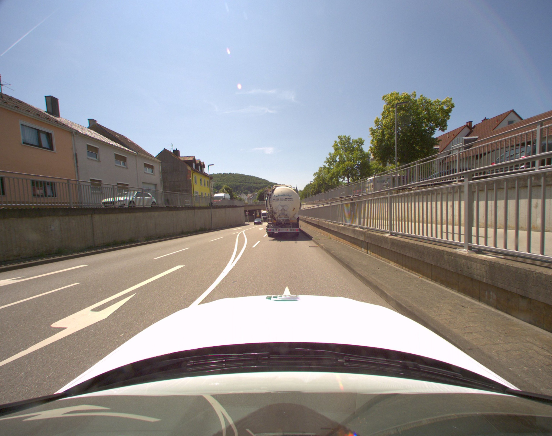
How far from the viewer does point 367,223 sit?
24.4 feet

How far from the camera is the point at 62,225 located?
356 inches

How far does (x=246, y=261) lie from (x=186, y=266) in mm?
1944

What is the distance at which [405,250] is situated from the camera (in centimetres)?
485

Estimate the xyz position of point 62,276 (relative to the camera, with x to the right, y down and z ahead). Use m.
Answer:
(-5.99, 1.62, 5.69)

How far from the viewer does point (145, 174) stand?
86.1 ft

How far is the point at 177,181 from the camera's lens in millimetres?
40248

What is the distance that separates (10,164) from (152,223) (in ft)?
28.0

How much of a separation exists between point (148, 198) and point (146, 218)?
2.92 meters

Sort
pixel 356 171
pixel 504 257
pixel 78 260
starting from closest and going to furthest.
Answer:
pixel 504 257, pixel 78 260, pixel 356 171

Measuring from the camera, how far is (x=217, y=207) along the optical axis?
1177 inches

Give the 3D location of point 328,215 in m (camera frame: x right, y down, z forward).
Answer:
(3.26, -0.10, 13.94)

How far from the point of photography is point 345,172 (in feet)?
88.5

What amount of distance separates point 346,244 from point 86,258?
11.0 m

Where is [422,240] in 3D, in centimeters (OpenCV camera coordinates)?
(329, 53, 475)

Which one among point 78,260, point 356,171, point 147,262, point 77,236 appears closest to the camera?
point 147,262

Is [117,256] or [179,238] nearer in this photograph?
[117,256]

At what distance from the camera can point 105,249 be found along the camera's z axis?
997 centimetres

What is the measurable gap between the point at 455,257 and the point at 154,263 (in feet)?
27.1

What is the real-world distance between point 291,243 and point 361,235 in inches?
204

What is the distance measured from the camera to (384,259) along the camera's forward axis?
6.05 m

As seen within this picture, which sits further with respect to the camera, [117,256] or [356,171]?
[356,171]
